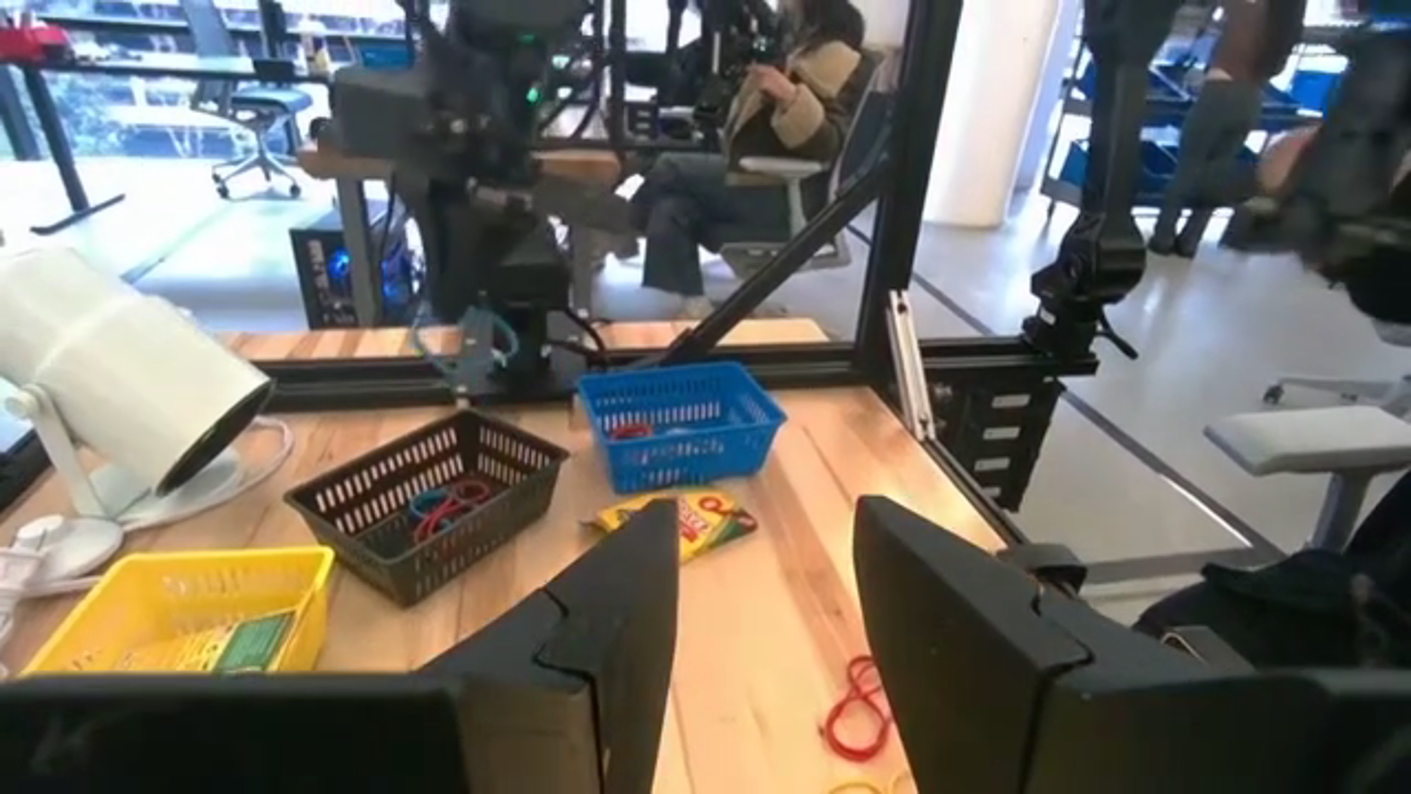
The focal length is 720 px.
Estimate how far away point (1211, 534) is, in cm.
196.0
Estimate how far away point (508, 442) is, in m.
0.550
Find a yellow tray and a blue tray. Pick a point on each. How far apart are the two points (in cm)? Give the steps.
Yellow tray: at (164, 598), depth ≈ 40.1 cm
Blue tray: at (664, 444), depth ≈ 55.1 cm
Offset across the image ≈ 28.7 cm
Depth offset = 55.1 − 40.1 = 15.0 cm
Total distance = √(offset across the image² + depth offset²) = √(28.7² + 15.0²) = 32.4 cm
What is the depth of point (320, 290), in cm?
236.7
